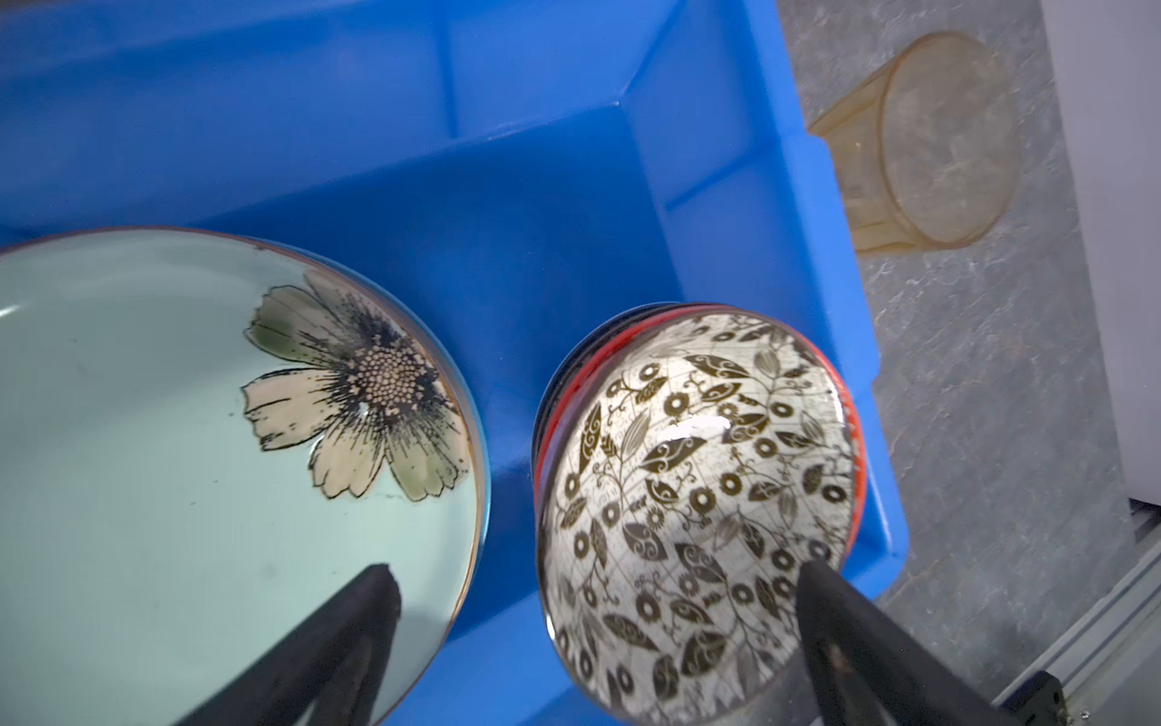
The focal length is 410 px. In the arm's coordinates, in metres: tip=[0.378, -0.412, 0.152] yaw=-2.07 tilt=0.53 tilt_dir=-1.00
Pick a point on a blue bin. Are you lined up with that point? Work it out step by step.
Blue bin: pixel (550, 162)
Spot straight below the gripper: (558, 540)
Gap right in the image ≈ 0.017 m
Gap up in the image ≈ 0.145 m
Image right, in the arm's axes = (cos(yaw), sin(yaw)) = (cos(-2.07), sin(-2.07)) = (-0.479, -0.878)
Image up, in the arm's axes = (-sin(yaw), cos(yaw)) = (0.878, -0.479)
Move = gap right × image right + gap up × image up = 0.017 × (-0.479, -0.878) + 0.145 × (0.878, -0.479) = (0.119, -0.084) m
Goal = tip + move = (0.378, -0.412) + (0.119, -0.084) = (0.497, -0.496) m
Length of the move = √(0.119² + (-0.084)²) = 0.146 m
Lined up (within 0.02 m)? 0.146 ≥ 0.02, so no
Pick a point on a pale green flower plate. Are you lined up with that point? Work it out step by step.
Pale green flower plate: pixel (243, 440)
Spot straight below the gripper: (558, 540)
Gap right in the image ≈ -0.109 m
Gap up in the image ≈ 0.020 m
Image right, in the arm's axes = (cos(yaw), sin(yaw)) = (cos(-2.07), sin(-2.07)) = (-0.479, -0.878)
Image up, in the arm's axes = (-sin(yaw), cos(yaw)) = (0.878, -0.479)
Move = gap right × image right + gap up × image up = -0.109 × (-0.479, -0.878) + 0.020 × (0.878, -0.479) = (0.070, 0.086) m
Goal = tip + move = (0.378, -0.412) + (0.070, 0.086) = (0.448, -0.326) m
Length of the move = √(0.070² + 0.086²) = 0.111 m
Lined up (within 0.02 m)? 0.111 ≥ 0.02, so no
